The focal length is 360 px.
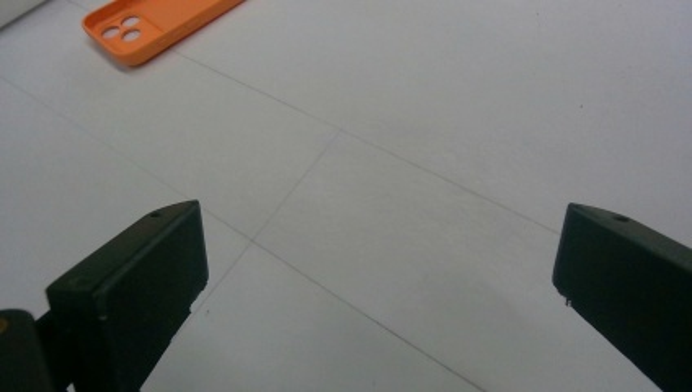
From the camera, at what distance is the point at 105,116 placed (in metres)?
0.258

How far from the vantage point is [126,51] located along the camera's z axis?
28.5 centimetres

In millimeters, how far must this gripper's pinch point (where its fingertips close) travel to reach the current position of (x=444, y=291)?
93

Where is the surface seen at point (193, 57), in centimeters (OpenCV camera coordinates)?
(-12.1, -11.0, 28.1)

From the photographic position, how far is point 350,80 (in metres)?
0.258

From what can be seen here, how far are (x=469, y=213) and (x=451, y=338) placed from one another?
7.0 cm

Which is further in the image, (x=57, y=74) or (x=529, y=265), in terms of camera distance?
(x=57, y=74)

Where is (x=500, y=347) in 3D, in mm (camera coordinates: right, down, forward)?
(74, 72, 169)

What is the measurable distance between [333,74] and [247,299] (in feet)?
0.552

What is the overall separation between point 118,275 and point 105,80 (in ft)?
0.928

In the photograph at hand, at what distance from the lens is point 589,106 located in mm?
231

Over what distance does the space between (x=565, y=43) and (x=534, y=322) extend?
20.8 cm

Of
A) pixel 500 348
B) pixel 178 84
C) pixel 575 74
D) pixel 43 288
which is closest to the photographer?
pixel 500 348

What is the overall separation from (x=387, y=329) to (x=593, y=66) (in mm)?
232

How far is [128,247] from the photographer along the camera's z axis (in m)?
0.068

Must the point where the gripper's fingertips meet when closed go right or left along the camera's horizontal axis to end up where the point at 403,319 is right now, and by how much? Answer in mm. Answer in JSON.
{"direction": "right", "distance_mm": 21}

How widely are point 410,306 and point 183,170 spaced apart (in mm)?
164

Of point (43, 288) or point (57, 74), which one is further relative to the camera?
point (57, 74)

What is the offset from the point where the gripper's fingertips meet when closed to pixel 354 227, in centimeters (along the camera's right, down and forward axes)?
(-0.3, 1.2, 9.1)

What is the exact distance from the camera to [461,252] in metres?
0.192

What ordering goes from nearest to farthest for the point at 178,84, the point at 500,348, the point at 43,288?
the point at 500,348
the point at 43,288
the point at 178,84

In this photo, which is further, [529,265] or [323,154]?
[323,154]

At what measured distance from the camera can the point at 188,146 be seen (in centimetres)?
24.0

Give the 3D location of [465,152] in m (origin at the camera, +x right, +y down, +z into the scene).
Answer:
(0.075, -0.027, 0.222)

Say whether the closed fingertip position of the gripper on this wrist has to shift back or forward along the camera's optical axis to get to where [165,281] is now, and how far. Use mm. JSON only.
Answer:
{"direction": "back", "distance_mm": 39}

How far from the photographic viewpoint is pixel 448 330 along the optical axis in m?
0.174

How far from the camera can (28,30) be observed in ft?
1.026
